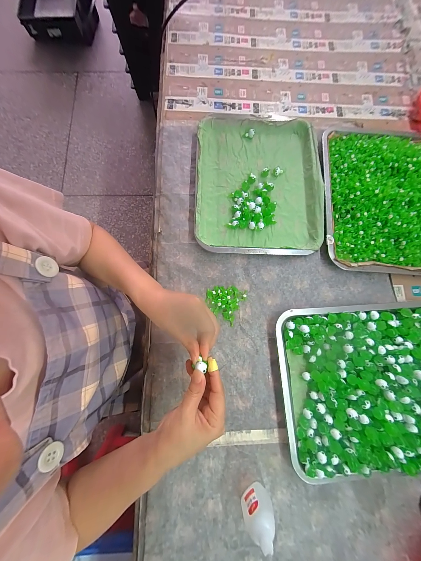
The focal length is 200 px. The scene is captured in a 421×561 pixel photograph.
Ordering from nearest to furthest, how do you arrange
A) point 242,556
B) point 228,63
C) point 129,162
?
1. point 242,556
2. point 228,63
3. point 129,162

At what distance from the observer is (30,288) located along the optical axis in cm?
20.5

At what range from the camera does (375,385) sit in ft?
1.017

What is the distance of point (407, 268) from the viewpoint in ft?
1.189

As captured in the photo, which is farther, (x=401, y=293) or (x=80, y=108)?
(x=80, y=108)

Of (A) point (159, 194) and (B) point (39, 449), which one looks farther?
(A) point (159, 194)

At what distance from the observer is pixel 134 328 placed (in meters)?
0.417

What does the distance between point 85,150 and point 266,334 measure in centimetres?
156.4

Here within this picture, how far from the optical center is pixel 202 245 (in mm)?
365

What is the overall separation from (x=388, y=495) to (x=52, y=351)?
1.729 ft

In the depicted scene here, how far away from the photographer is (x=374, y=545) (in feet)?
0.981

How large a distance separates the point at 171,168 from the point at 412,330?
20.95 inches

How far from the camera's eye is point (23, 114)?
1302 mm

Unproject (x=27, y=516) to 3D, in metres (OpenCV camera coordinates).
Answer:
(-0.174, 0.225, 0.190)

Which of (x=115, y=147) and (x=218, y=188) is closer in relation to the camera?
(x=218, y=188)

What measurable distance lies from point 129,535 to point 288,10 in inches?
53.10

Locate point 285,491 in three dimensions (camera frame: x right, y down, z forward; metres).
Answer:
(0.118, 0.334, 0.314)

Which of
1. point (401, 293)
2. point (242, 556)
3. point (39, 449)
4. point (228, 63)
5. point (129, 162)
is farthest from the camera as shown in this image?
point (129, 162)

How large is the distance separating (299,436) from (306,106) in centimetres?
65.9

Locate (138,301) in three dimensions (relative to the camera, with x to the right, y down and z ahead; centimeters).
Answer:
(-10.0, 2.9, 27.5)

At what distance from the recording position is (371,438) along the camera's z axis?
288 millimetres

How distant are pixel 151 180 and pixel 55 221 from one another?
1.114m

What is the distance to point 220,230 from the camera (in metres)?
0.390
